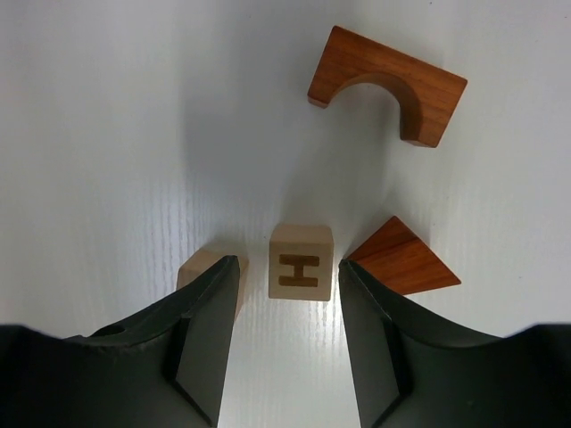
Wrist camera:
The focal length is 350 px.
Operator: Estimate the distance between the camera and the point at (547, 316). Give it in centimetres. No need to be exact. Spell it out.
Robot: nineteen centimetres
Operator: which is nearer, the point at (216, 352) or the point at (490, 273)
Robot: the point at (216, 352)
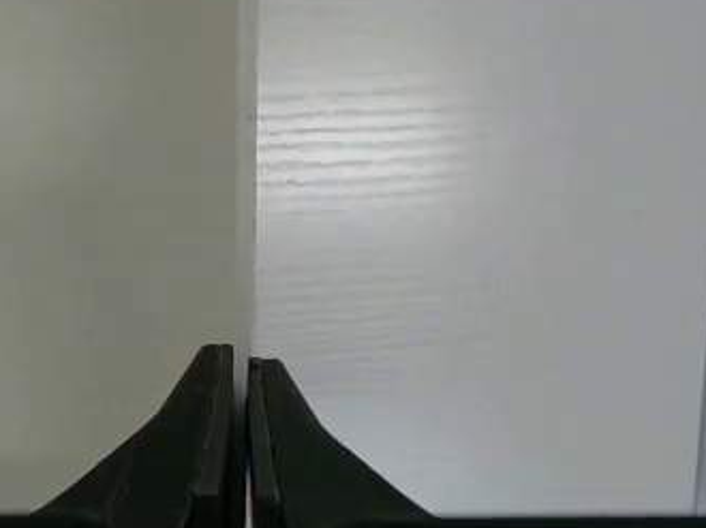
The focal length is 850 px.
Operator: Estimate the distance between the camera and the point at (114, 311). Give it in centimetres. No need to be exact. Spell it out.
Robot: twenty-five centimetres
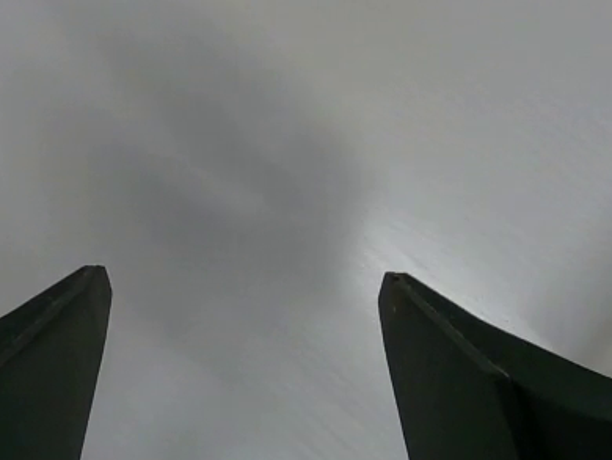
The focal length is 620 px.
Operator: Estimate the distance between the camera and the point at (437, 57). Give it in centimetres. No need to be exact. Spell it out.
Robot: thirty-one centimetres
